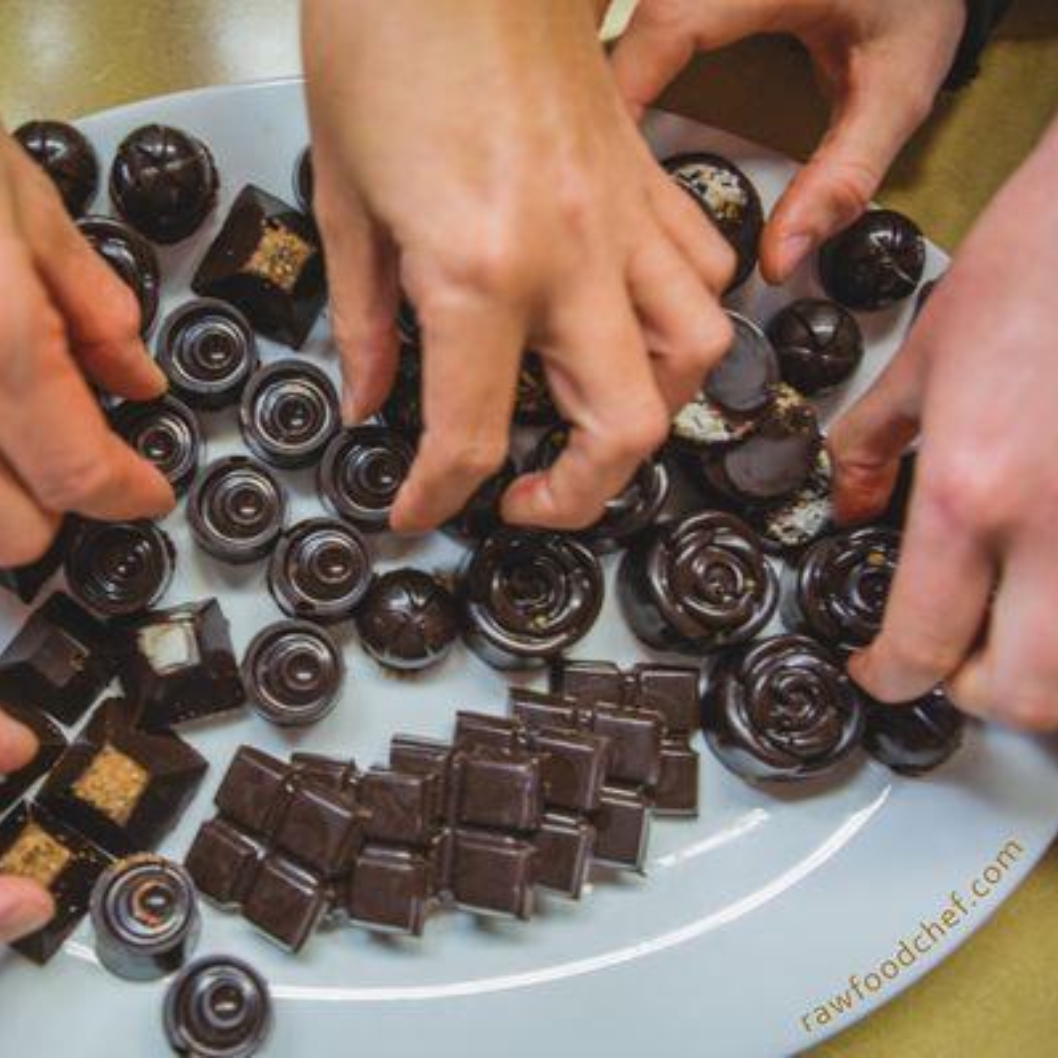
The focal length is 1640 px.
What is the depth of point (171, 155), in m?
0.388
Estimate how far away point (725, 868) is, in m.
0.379
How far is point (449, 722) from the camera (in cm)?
38.4
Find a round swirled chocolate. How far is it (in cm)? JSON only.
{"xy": [780, 709], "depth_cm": 37.6}
